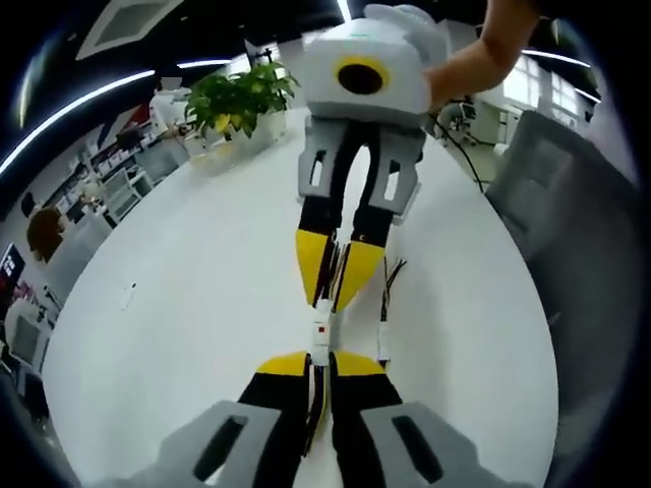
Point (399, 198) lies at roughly 12.1 cm from the camera.
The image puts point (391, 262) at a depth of 21.6 cm.
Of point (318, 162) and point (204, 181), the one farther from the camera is point (204, 181).
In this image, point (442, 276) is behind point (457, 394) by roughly 7.9 cm.
